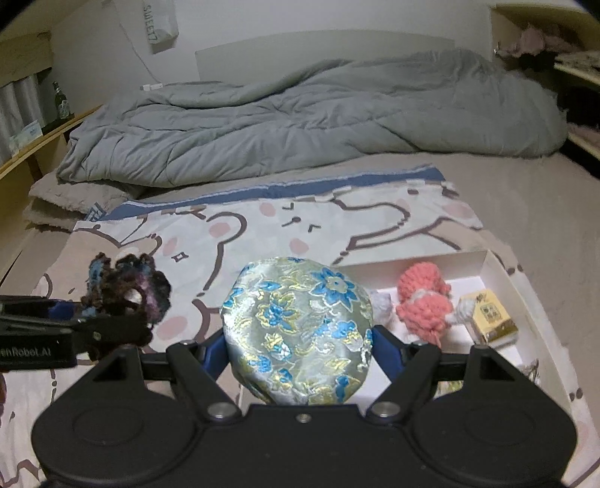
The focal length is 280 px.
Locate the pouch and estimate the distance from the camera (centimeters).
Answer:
[296,338], 11.0 centimeters

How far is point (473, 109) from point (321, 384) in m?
0.963

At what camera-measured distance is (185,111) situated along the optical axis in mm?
813

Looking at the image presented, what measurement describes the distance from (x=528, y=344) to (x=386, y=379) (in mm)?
174

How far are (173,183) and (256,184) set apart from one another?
26.7 cm

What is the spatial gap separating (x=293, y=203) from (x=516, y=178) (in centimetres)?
60.1

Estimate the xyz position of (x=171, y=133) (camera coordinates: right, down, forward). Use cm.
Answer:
(-42.1, -39.5, 72.8)

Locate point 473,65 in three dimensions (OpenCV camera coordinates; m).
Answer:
(0.665, -0.774, 0.755)

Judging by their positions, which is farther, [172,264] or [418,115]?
[418,115]

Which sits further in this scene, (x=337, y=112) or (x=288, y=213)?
(x=337, y=112)

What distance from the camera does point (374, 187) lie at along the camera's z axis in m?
0.545

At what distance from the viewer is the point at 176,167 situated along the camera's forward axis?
694 millimetres

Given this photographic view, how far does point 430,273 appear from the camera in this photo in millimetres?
309

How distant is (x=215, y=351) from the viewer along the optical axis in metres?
0.106

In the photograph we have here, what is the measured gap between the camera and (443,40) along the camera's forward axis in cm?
85.5

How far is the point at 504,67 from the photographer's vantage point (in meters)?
0.848

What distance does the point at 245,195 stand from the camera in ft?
1.991

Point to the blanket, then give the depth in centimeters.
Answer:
[233, 240], 48.8 centimeters

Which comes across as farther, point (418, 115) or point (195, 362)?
point (418, 115)
